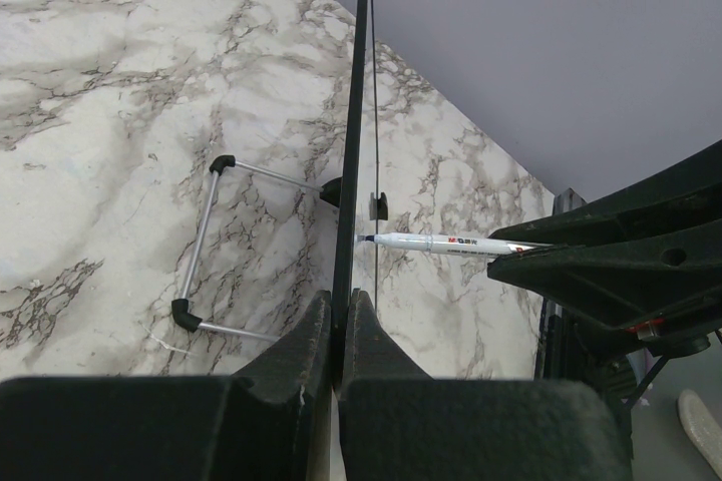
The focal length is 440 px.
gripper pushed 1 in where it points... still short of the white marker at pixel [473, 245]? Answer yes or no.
yes
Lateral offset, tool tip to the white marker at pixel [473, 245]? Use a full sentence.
The lateral offset of the white marker at pixel [473, 245] from the gripper fingertips is 6.4 cm right.
